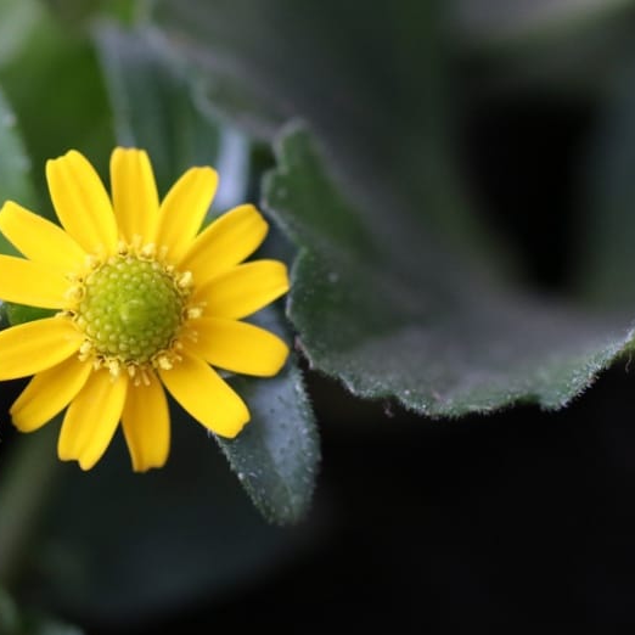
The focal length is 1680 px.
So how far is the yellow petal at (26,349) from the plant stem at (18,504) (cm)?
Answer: approximately 3.6 cm
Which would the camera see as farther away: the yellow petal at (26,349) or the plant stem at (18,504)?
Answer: the plant stem
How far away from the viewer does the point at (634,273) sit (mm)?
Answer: approximately 164 mm
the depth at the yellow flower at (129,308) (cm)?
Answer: approximately 10.3 cm
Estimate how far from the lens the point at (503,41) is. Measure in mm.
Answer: approximately 173 mm
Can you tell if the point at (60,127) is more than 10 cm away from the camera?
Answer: yes
